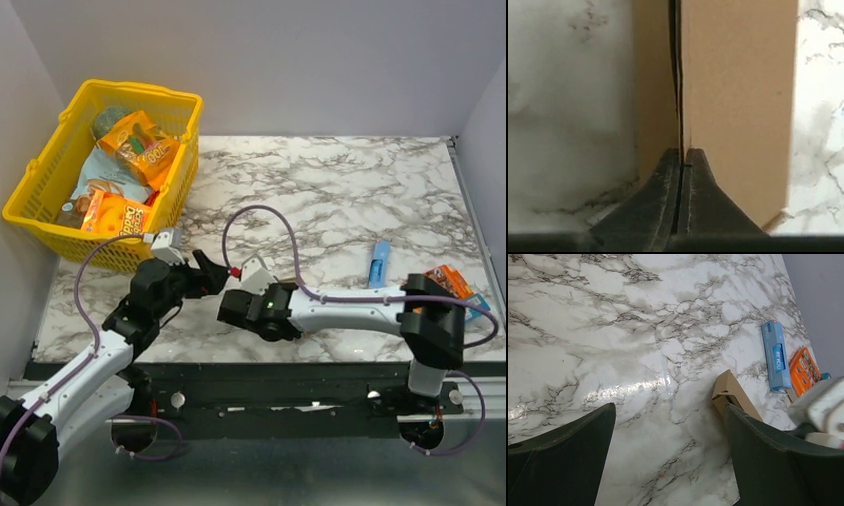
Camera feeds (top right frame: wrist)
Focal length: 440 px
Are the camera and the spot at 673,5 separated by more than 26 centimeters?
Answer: No.
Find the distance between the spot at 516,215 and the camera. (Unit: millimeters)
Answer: Around 186 millimeters.
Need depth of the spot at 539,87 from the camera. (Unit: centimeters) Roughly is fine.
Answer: Around 17 centimeters.
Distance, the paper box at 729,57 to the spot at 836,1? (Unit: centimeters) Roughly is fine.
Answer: Around 13 centimeters.
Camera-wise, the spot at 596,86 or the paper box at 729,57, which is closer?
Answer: The paper box at 729,57.
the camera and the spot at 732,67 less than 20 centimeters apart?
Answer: Yes.
